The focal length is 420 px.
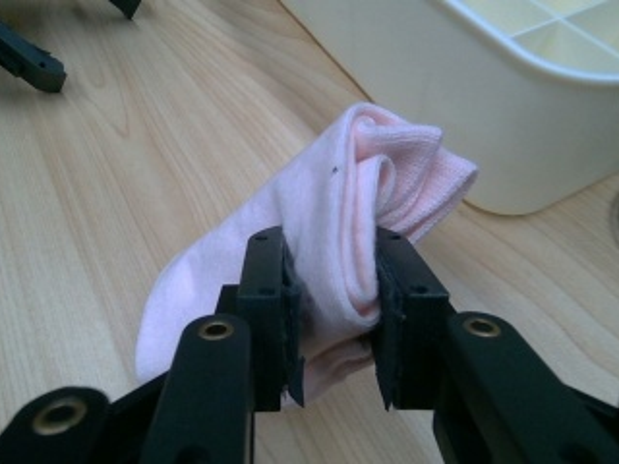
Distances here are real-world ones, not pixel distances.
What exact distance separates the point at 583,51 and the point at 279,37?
0.163 metres

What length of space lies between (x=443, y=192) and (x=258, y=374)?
0.196 feet

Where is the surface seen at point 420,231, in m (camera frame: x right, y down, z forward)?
(0.028, 0.000, 0.107)

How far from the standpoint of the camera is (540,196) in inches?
6.69

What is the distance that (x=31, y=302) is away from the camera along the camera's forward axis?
0.167m

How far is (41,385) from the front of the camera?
0.490ft

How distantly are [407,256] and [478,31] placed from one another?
89 millimetres

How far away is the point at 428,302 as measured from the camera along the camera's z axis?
7.0 cm

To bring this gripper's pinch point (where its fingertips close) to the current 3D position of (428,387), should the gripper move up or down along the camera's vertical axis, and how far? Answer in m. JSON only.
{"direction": "down", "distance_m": 0.021}

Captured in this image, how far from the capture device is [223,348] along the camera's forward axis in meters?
0.062

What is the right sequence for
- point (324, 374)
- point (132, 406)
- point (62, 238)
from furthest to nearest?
point (62, 238)
point (324, 374)
point (132, 406)

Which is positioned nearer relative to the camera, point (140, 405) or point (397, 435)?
point (140, 405)

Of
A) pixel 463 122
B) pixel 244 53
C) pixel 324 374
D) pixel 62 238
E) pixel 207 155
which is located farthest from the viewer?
pixel 244 53

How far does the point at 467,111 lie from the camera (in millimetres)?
156

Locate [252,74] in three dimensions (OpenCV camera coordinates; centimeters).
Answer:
(-3.3, -9.2, 24.2)

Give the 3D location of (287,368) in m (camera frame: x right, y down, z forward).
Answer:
(-0.004, 0.025, 0.075)

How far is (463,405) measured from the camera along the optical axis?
0.222 ft

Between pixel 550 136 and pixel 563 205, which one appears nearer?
pixel 550 136

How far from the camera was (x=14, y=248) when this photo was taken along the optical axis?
0.182 m

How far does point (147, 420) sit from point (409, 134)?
2.93 inches

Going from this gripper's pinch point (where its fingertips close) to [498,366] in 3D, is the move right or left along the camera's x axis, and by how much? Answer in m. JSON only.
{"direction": "right", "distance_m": 0.023}

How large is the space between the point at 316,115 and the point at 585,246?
0.137 meters

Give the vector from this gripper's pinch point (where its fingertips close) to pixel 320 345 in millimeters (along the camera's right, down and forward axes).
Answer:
(-1, 17, -24)

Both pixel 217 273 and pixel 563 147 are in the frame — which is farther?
pixel 563 147

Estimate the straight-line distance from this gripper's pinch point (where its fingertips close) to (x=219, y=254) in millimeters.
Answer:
29

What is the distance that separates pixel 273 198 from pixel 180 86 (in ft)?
0.555

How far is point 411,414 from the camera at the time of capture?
0.143 metres
